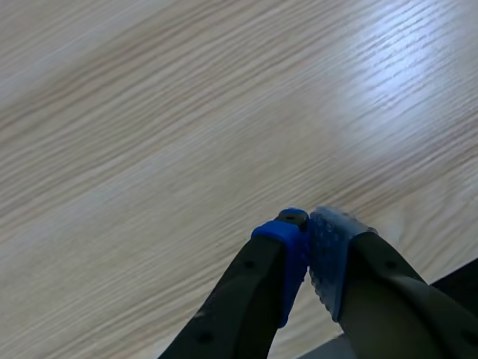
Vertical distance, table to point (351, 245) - 0.074 meters
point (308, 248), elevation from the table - 0.055 meters
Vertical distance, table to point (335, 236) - 0.069 meters
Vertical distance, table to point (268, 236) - 0.071 meters
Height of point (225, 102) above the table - 0.000 meters
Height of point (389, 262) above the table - 0.078 meters
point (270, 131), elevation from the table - 0.000 meters
